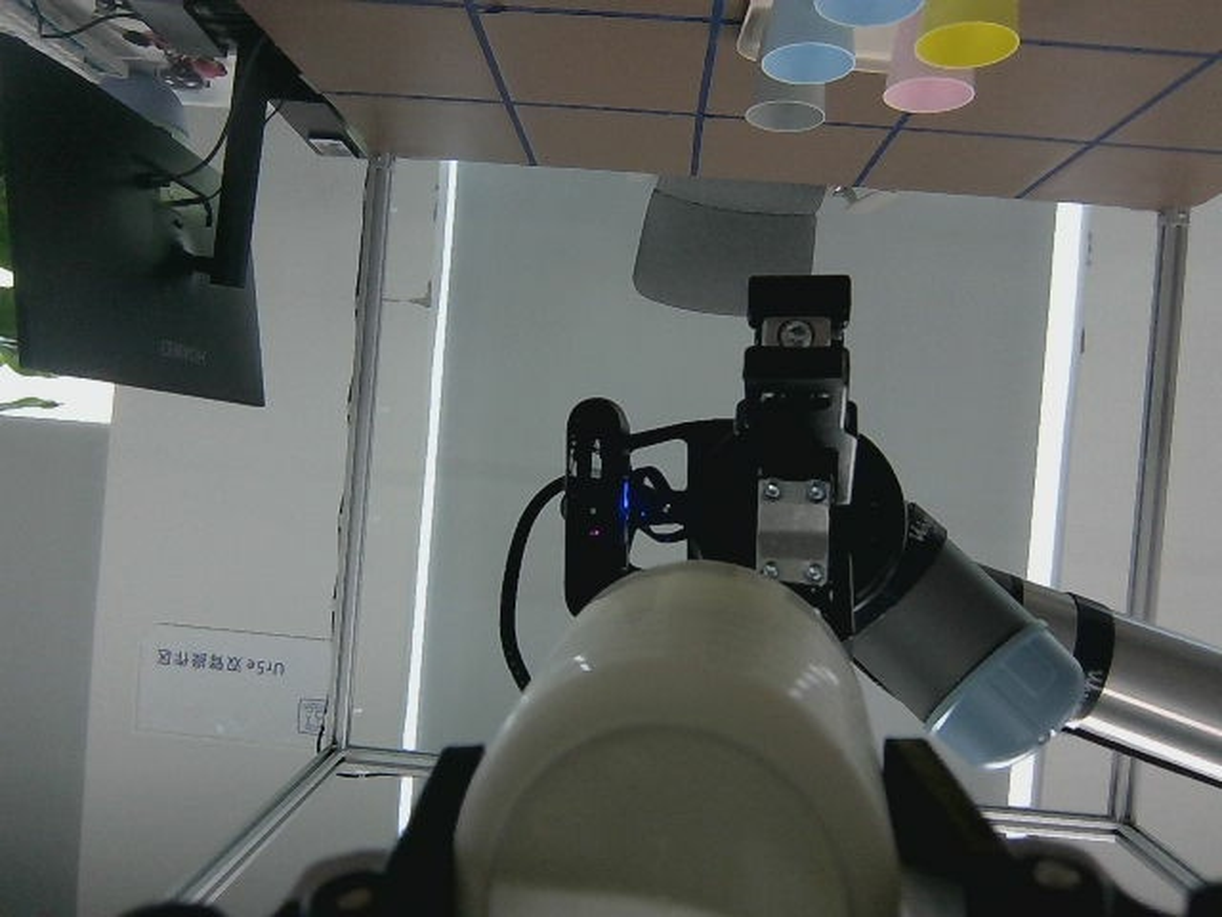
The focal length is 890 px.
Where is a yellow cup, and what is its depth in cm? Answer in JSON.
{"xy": [965, 33], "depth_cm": 67.9}
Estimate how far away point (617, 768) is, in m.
0.125
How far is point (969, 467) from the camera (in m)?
2.400
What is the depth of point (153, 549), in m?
2.478
